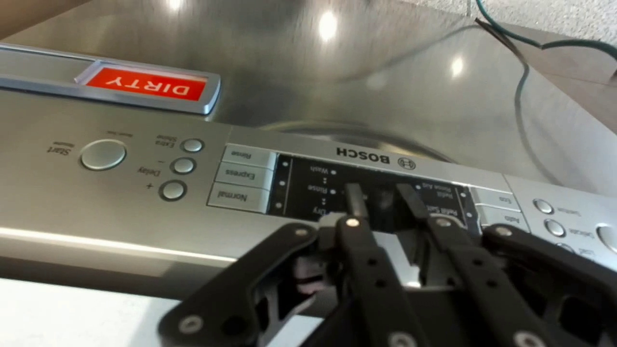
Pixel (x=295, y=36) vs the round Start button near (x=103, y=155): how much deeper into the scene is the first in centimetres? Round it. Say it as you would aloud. Twenty-seven centimetres
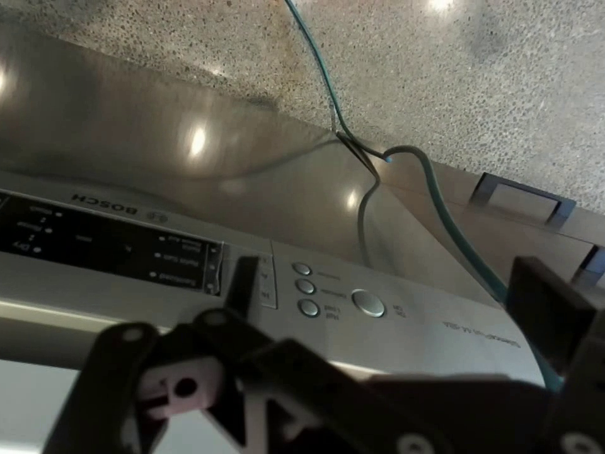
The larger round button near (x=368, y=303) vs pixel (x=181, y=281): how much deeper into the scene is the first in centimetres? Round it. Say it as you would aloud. Four centimetres
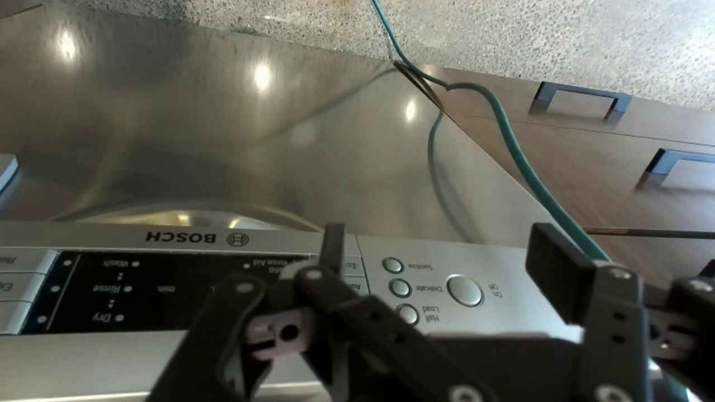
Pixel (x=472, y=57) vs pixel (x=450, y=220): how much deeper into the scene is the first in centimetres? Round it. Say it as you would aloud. Sixty-one centimetres
